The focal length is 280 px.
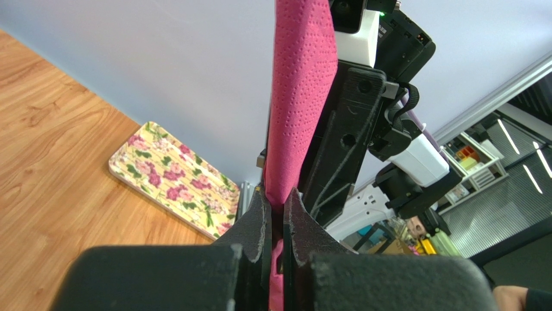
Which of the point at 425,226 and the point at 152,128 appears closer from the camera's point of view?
the point at 152,128

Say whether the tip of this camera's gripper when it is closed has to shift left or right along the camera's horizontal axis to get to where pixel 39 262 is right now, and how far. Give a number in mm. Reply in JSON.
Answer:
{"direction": "left", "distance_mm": 308}

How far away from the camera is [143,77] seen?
0.663 meters

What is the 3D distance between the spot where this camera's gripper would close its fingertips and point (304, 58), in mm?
79

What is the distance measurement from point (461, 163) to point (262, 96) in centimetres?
445.3

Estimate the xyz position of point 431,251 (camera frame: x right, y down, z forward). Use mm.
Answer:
(2018, 1236, 3698)

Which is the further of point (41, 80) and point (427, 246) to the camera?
point (427, 246)

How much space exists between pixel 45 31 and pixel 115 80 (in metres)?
0.158

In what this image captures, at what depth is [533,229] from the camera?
135.64 inches

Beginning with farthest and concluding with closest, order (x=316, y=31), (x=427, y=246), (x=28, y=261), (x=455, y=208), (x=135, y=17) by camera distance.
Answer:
(x=455, y=208), (x=427, y=246), (x=135, y=17), (x=28, y=261), (x=316, y=31)

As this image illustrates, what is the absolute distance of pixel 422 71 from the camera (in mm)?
693

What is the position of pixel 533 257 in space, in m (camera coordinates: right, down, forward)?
(3.073, 1.205, 3.363)

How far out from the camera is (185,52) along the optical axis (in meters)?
0.643

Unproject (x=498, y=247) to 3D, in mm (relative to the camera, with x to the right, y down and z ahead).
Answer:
(2838, 1154, 3590)

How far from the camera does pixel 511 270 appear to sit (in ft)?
11.270

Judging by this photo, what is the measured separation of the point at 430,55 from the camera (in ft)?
0.822

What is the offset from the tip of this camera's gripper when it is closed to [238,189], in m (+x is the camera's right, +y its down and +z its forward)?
(-0.117, 0.070, 0.651)

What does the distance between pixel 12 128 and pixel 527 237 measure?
15.579 feet

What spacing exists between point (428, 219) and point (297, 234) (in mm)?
4467

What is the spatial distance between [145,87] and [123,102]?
0.069m

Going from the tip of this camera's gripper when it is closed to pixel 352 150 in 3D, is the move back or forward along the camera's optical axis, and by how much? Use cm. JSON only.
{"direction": "forward", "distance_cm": 2.9}

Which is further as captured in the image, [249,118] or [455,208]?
[455,208]

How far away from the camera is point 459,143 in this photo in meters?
4.299

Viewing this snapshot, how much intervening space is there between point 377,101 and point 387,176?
1.246 feet

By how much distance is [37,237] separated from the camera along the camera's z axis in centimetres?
37.1

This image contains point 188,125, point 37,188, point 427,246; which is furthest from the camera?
point 427,246

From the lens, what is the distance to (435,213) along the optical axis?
4.063 meters
